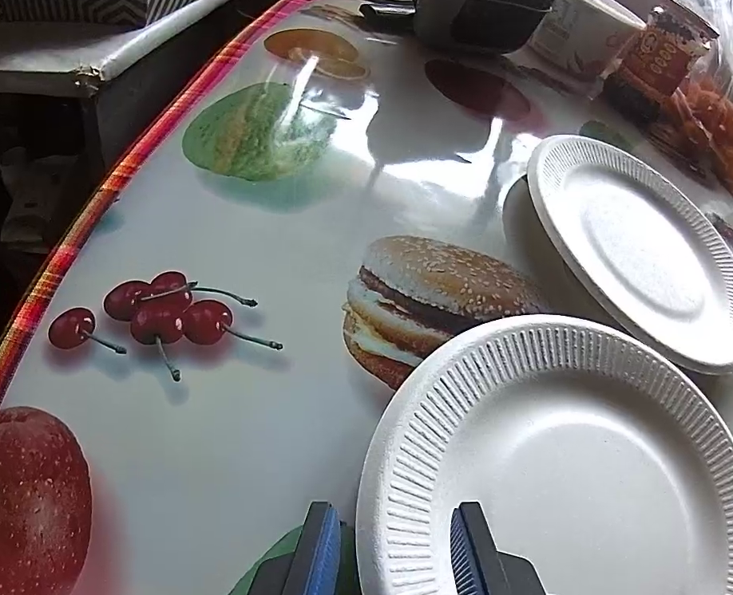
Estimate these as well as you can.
From the lens, pixel (618, 360) is about 7.1 inches away.
The depth of pixel (648, 149) is 14.8 inches.
Relative to the camera, pixel (429, 181) is deeper than pixel (705, 423) by 3.0 inches.
For pixel (671, 426) versus pixel (363, 465), closer to the camera is pixel (363, 465).
The camera is separated from pixel (544, 38) by 16.8 inches.
